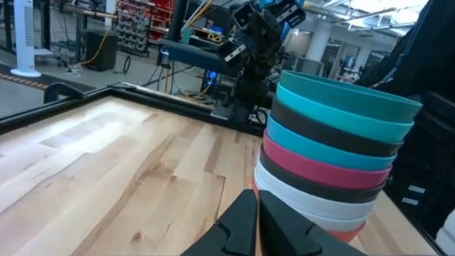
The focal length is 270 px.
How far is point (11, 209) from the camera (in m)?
0.27
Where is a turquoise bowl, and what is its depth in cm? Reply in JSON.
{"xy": [366, 101], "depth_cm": 21.2}
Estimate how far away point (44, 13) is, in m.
3.50
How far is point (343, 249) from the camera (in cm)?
6.1
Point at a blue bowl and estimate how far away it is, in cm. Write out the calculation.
Location: (372, 128)
Edges: (278, 98), (405, 134)
Span in pixels = √((405 - 278)² + (134 - 98)²) = 132 px
Physical span ≈ 11.2 cm
Distance = focal length × physical span / span in pixels = 270 × 11.2 / 132 = 22.9 cm
